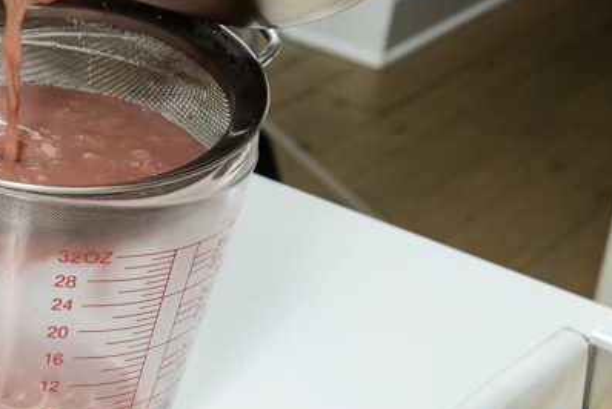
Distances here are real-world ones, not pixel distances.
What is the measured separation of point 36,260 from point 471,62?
8.79 feet

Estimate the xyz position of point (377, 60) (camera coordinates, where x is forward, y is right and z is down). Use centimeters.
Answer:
(330, 15, -30)

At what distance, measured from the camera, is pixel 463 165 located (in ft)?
9.80

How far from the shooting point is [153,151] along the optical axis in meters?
0.87

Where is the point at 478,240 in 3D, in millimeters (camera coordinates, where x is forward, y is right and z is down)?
(2750, 299, 63)

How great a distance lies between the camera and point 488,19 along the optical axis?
3596mm

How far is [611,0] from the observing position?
149 inches

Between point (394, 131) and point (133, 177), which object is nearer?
point (133, 177)

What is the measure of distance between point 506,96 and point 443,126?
0.73 feet

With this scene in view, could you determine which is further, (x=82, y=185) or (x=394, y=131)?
(x=394, y=131)

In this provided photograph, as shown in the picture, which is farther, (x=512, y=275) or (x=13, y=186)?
(x=512, y=275)

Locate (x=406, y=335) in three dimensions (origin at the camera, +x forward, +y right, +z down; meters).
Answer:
(1.04, 0.07, 0.09)

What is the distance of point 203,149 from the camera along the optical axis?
883 millimetres

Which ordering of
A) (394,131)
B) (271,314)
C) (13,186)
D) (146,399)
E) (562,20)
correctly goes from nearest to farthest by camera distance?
(13,186)
(146,399)
(271,314)
(394,131)
(562,20)

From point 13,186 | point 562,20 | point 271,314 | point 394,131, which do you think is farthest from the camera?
point 562,20

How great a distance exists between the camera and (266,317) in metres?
1.03

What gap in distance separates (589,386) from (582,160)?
2.17 m

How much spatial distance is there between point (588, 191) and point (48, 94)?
7.15 ft

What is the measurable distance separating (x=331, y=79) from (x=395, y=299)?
2166 millimetres

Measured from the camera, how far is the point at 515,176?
9.80ft

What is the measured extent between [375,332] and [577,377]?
0.48ft

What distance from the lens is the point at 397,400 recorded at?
970 millimetres

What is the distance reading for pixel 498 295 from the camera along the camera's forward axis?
3.61 ft
